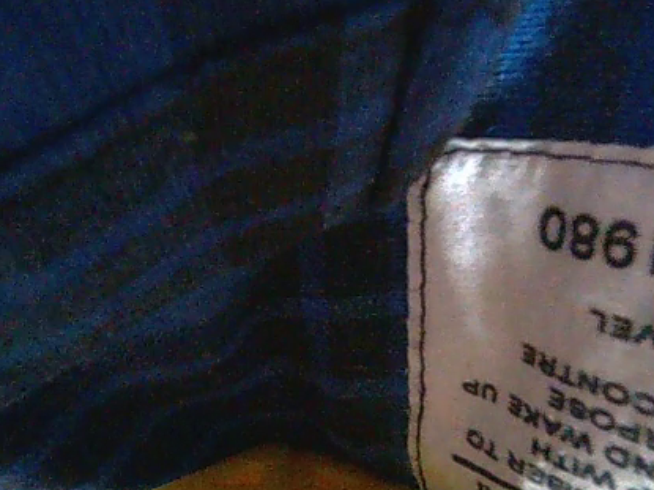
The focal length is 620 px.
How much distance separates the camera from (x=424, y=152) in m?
0.062

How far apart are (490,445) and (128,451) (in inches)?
1.98

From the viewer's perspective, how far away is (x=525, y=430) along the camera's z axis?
0.066 metres

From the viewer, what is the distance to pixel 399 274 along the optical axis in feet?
0.225

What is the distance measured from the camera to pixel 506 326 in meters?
0.064

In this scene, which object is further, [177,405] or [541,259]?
[177,405]

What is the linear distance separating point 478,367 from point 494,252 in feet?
0.045

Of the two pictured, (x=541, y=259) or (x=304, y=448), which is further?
(x=304, y=448)

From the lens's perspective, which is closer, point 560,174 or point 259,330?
point 560,174

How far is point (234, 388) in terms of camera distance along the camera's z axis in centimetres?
8.4

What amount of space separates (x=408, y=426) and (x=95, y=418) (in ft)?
0.137

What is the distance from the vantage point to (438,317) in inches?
2.70

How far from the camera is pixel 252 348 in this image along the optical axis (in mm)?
81

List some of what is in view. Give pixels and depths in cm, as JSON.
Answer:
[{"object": "white care label", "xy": [618, 331], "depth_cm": 5.8}]

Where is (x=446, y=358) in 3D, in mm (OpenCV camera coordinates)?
(13, 13, 70)

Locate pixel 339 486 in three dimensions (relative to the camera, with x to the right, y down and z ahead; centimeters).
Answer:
(0.1, 3.0, 7.7)

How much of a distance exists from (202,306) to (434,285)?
2.6 cm

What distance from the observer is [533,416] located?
0.214 ft
